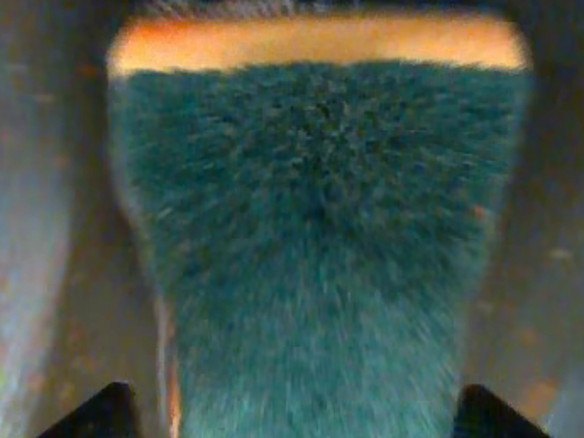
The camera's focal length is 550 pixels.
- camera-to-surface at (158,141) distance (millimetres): 74
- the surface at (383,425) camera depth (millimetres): 91
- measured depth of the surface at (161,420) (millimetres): 120
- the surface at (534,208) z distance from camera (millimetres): 100
